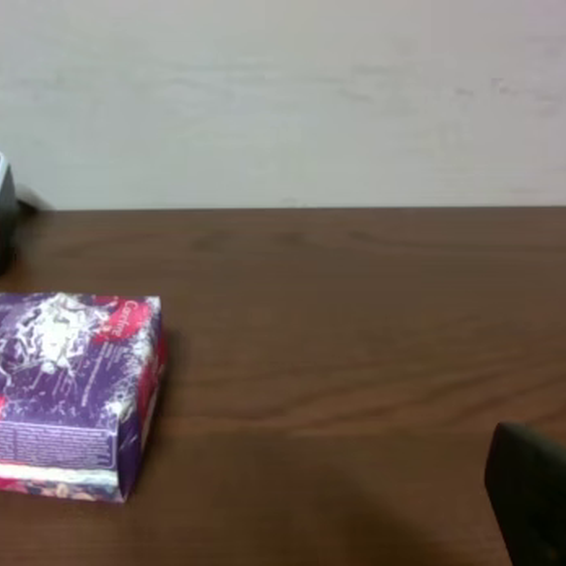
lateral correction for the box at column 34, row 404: left
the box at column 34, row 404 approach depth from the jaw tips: 6 in
